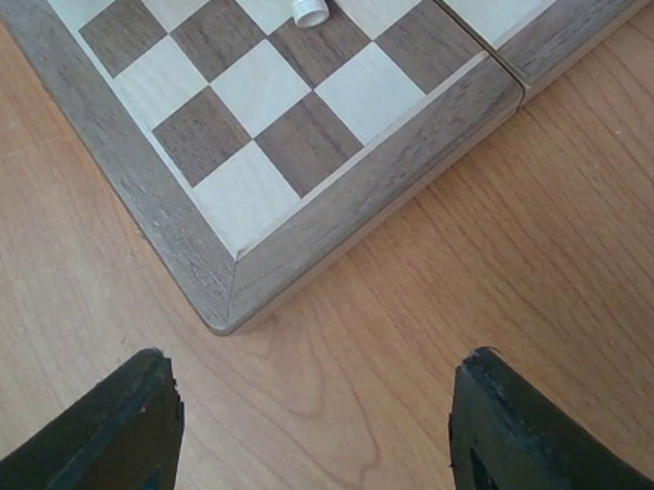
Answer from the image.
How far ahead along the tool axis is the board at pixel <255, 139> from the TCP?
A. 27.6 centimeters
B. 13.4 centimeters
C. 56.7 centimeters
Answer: B
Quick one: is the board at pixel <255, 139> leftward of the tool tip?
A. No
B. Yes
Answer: B
